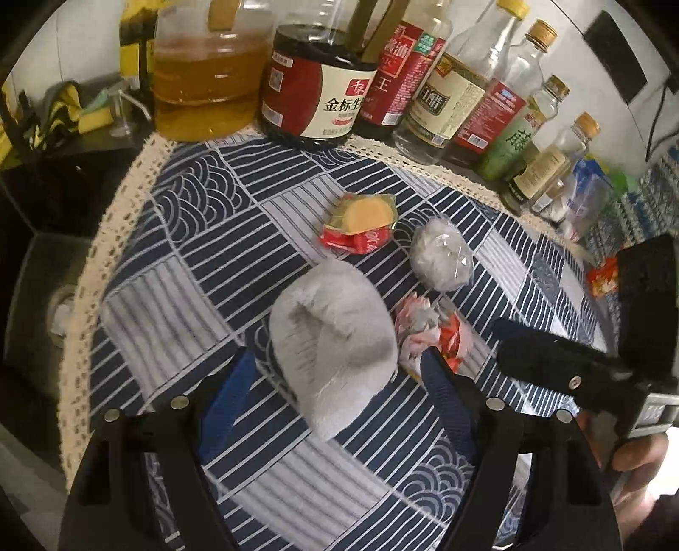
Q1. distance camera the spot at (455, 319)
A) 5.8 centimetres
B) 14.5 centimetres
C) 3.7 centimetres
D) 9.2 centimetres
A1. B

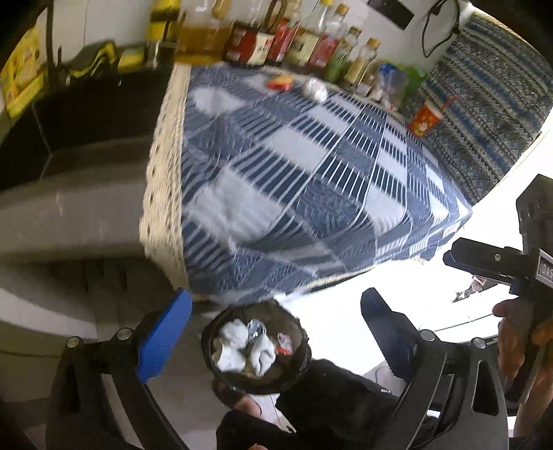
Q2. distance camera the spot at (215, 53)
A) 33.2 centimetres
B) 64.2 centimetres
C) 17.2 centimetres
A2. A

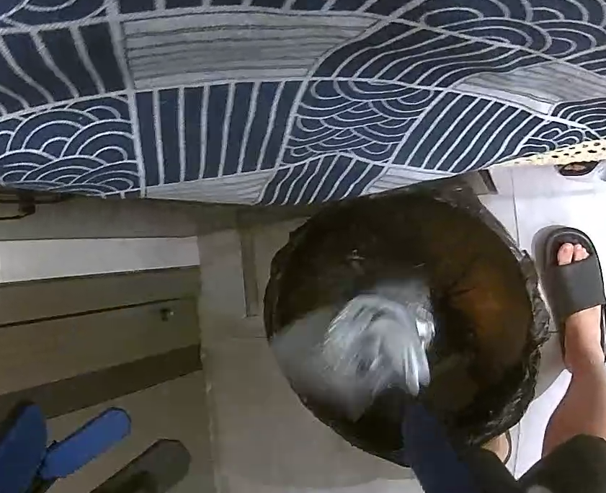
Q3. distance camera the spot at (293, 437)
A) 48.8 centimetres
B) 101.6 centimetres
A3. B

